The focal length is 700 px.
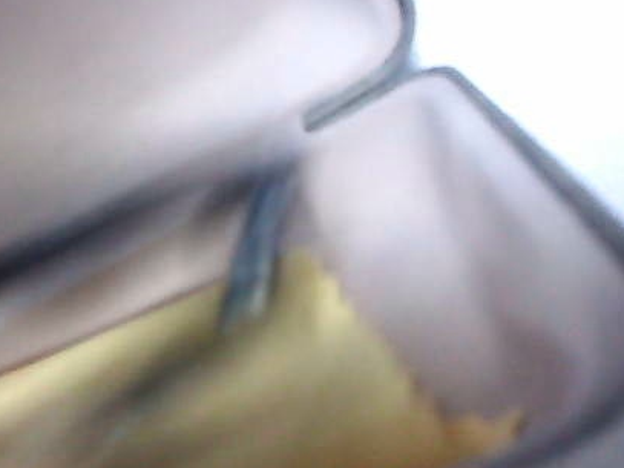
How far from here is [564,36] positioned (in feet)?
0.298

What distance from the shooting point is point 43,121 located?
10.9 centimetres

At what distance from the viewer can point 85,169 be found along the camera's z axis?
109mm

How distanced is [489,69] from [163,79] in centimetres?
4.7

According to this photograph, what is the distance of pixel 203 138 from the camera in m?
0.105

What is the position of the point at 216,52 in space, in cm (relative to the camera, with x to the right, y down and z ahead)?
(-1.4, -2.7, 10.2)

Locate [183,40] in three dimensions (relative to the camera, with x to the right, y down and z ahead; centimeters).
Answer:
(-1.9, -2.9, 10.3)

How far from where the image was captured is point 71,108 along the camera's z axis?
0.353ft

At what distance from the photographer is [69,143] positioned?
4.26 inches

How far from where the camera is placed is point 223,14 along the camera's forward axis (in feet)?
0.334

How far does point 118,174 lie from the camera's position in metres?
0.108

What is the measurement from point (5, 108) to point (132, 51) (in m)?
0.024

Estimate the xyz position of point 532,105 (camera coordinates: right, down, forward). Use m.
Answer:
(0.028, -0.017, 0.092)

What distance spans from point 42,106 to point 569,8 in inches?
3.08

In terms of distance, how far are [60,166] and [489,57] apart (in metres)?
0.067

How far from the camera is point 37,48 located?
0.108 metres
